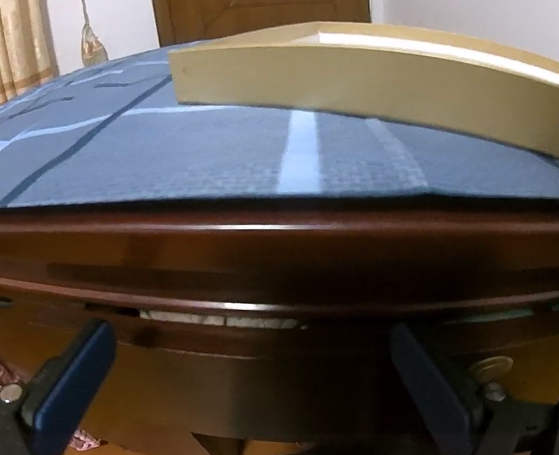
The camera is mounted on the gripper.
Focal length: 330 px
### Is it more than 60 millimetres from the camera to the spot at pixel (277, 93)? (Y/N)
Y

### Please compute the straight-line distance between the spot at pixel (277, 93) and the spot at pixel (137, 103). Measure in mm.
98 millimetres

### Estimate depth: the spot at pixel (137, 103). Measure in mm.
185 millimetres

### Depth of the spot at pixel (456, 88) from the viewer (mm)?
109 millimetres

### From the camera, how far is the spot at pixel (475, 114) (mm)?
111 millimetres

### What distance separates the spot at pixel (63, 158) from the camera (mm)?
124 millimetres

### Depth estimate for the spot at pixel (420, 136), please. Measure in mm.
115 millimetres

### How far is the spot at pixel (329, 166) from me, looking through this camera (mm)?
94 millimetres

